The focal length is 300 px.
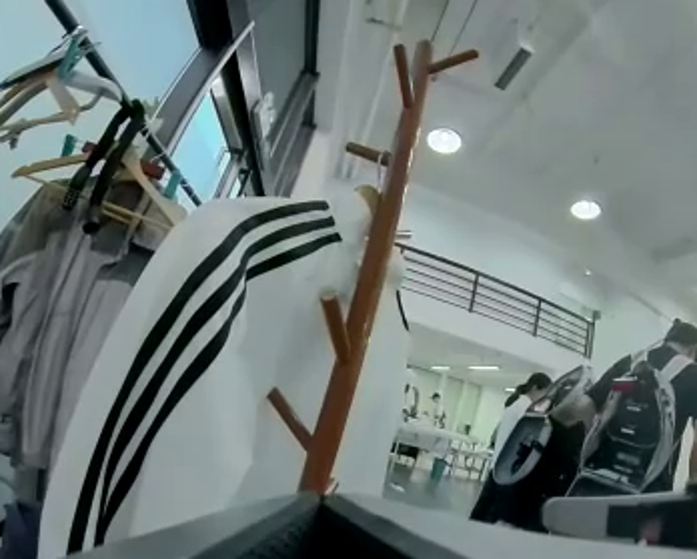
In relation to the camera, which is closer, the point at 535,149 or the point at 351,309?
the point at 351,309

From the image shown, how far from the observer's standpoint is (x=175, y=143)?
3.787 ft

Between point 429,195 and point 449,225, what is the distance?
68.2cm

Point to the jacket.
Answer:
(203, 365)

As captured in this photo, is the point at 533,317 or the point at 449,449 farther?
the point at 533,317

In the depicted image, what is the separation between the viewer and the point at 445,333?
5273 mm

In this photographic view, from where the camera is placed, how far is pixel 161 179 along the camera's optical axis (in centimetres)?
60.7

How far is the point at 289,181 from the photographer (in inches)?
161.12

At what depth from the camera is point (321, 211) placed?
0.319 meters

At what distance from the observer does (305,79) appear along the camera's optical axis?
3477 mm

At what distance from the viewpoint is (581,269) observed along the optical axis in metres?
6.138

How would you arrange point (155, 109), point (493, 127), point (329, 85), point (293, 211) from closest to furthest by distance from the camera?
point (293, 211) < point (155, 109) < point (329, 85) < point (493, 127)

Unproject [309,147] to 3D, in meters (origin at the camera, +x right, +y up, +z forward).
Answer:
(-0.544, 1.960, 4.435)

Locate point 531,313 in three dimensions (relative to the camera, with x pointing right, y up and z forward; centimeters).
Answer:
(364.8, -54.6, 561.6)

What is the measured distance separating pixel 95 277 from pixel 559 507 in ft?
2.659

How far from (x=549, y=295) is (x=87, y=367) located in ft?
23.546

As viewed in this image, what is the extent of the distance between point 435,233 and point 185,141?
4926 mm

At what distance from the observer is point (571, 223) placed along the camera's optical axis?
17.886 feet
